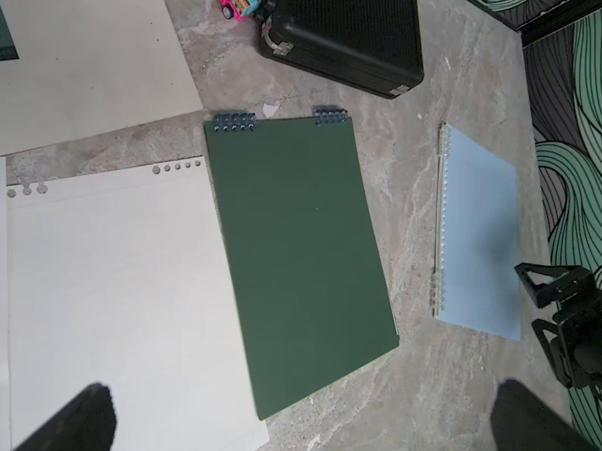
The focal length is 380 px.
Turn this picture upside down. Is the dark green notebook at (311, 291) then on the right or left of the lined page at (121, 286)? left
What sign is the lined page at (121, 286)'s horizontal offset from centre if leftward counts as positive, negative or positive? positive
